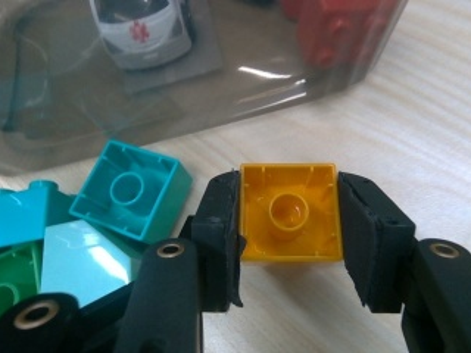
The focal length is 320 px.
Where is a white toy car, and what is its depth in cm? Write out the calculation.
Location: (143, 25)
Edge pixels: (100, 34), (193, 34)
Size in the image = 193 - 100 = 93 px
Real size ~ 4.2 cm
Depth = focal length * real size / size in the image = 320 * 4.2 / 93 = 14.5 cm
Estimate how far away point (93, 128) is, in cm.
13.0
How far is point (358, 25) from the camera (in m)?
0.111
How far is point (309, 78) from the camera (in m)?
0.151
